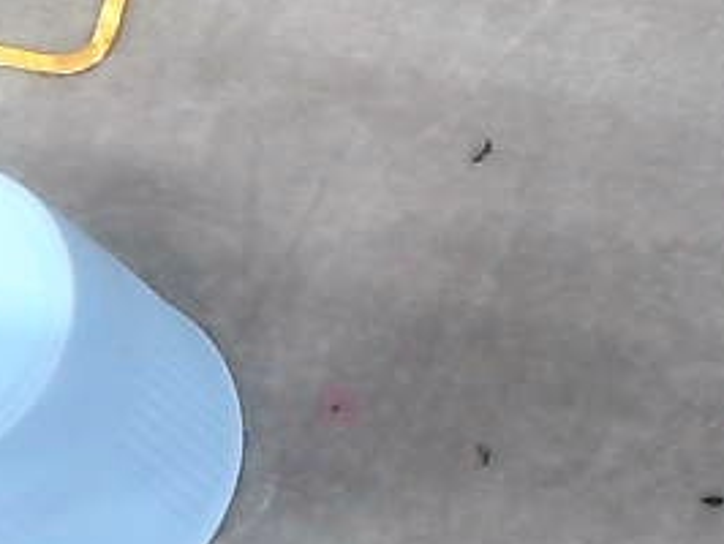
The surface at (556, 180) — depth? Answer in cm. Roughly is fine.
The depth of the surface at (556, 180) is 32 cm.
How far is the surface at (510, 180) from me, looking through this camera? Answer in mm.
From where the picture was taken, the surface at (510, 180) is about 322 mm away.
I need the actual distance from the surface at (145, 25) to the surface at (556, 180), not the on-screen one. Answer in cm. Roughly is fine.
The 3D distance between the surface at (145, 25) and the surface at (556, 180) comes to 12 cm.
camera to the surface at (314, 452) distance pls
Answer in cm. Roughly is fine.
The surface at (314, 452) sits 30 cm from the camera.
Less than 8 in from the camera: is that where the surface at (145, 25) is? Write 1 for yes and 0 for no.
0
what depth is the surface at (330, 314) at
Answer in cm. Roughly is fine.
From where the picture was taken, the surface at (330, 314) is about 31 cm away.
